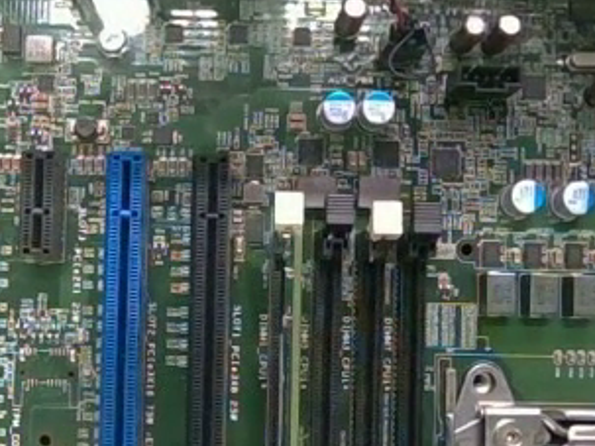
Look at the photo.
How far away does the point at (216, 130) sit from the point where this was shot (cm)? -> The camera is 19.2 centimetres from the point at (216, 130).
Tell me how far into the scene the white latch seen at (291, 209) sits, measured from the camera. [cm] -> 17.3 centimetres.
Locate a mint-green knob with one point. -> I don't see a mint-green knob.
